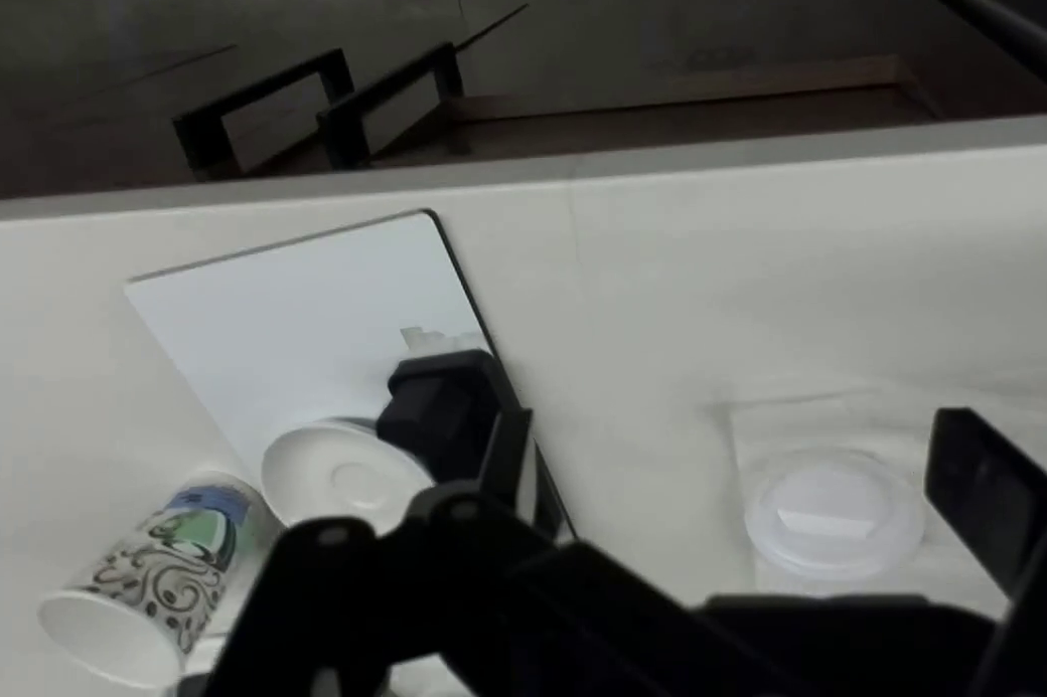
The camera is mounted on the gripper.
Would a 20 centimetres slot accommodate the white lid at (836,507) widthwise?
Yep
